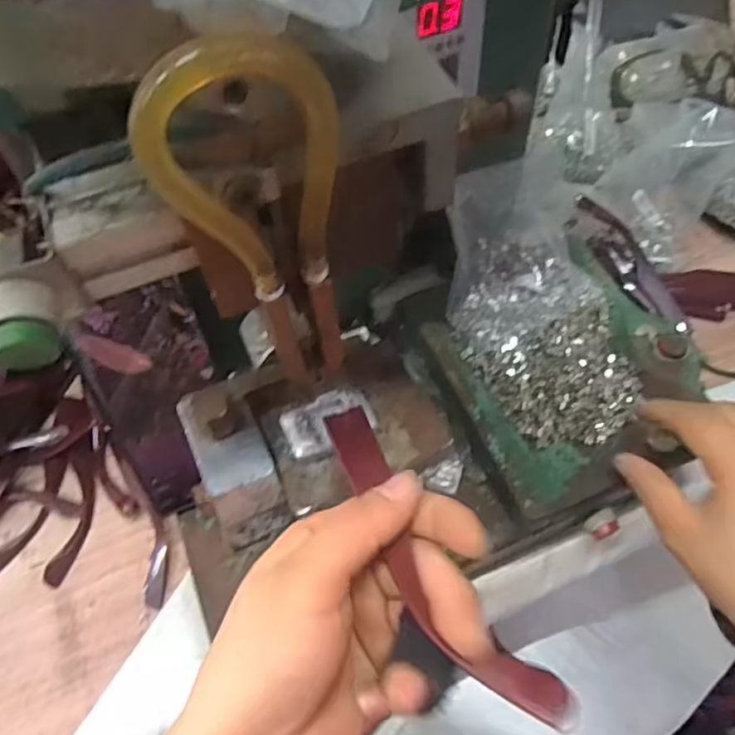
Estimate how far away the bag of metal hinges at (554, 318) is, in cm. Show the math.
Opposite edges: (491, 166), (586, 447)
Actual size ≈ 19.8 cm
Size in pixels = √((586 − 491)² + (447 − 166)²) = 297 px
Focal length ≈ 630 px
Distance = focal length × actual size / size in pixels = 630 × 19.8 / 297 = 42.0 cm
